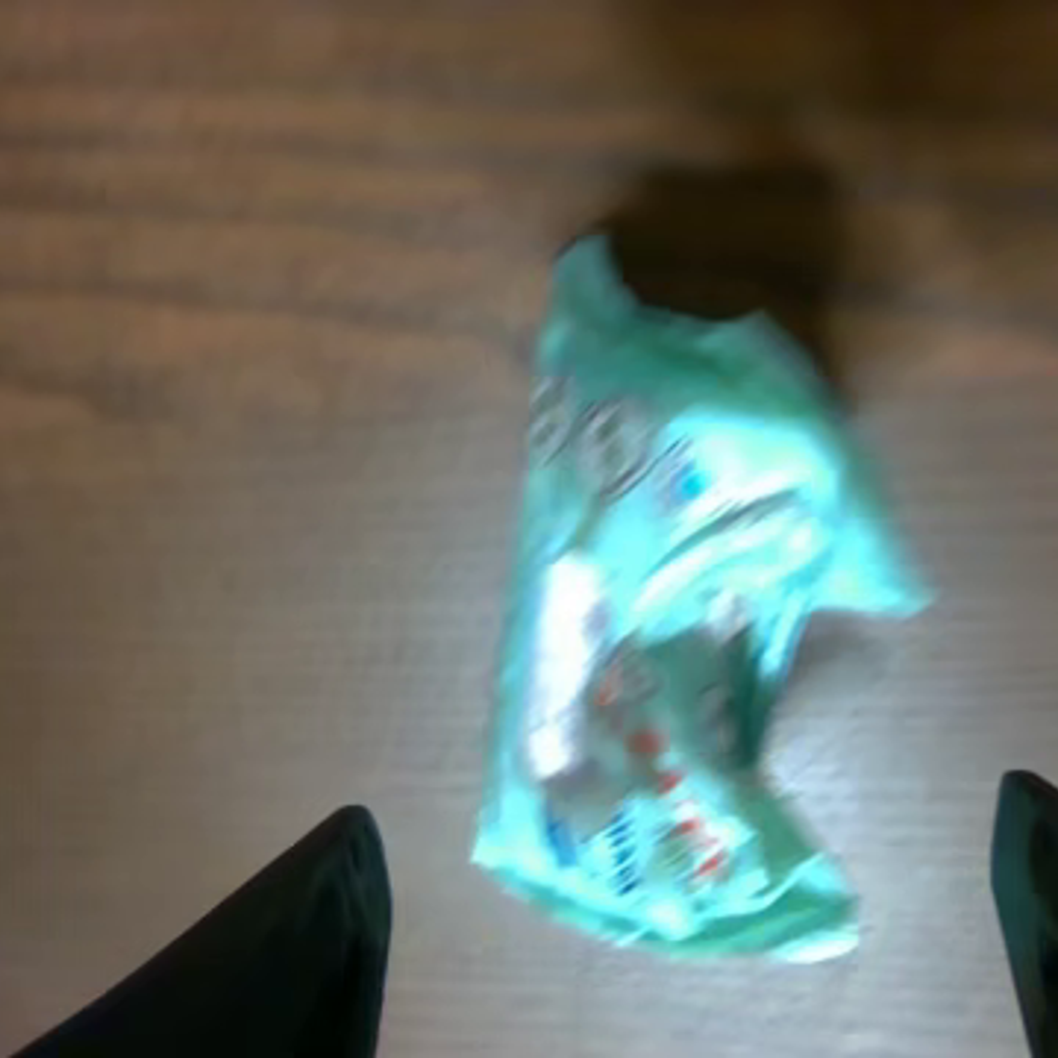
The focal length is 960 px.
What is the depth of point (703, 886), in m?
0.15
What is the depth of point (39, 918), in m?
0.22
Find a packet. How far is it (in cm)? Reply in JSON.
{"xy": [671, 633], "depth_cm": 14.2}
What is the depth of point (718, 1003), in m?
0.21
